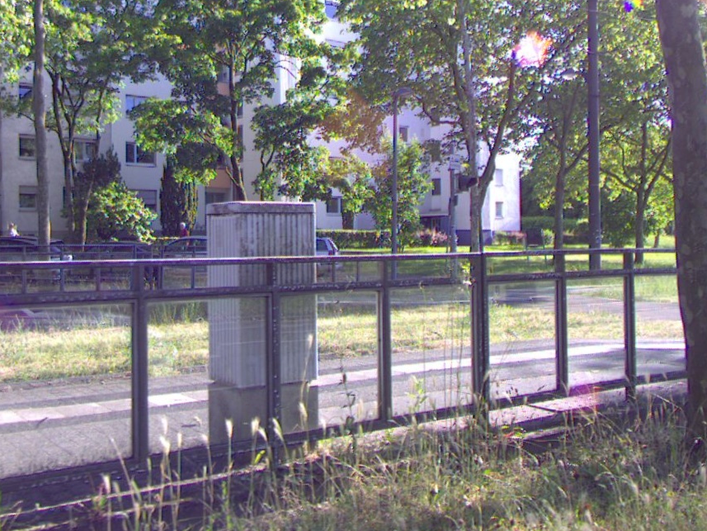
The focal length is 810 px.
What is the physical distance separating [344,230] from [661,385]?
161 ft

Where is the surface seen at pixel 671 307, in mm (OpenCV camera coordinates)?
(1766, 222, 5016)

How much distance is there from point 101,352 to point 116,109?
40593 mm

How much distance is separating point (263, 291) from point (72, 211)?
39.8m

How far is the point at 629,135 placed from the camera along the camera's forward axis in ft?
172

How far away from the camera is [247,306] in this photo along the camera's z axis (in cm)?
390

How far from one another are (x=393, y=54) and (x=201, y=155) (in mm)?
10697

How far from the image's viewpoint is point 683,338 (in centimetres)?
499

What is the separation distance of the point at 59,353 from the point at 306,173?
3069cm

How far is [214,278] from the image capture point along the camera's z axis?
3.94 metres

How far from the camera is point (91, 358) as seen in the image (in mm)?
8340

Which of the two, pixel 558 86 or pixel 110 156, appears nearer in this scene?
pixel 558 86

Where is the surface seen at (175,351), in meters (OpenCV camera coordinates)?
(-2.03, 0.94, 9.11)

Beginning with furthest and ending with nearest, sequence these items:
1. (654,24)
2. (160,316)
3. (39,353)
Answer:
(160,316) → (39,353) → (654,24)

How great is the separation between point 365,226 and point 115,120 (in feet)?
59.5

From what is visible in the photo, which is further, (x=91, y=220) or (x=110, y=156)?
(x=110, y=156)

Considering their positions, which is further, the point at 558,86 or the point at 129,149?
the point at 129,149

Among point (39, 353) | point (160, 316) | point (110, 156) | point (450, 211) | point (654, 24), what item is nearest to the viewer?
point (654, 24)

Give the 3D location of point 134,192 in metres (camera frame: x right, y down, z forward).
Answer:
(-11.88, -3.73, 42.70)

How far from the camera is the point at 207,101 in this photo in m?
35.3

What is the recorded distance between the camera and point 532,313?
1342 cm

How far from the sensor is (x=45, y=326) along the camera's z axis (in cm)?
1099

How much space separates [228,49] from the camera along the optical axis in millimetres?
40376
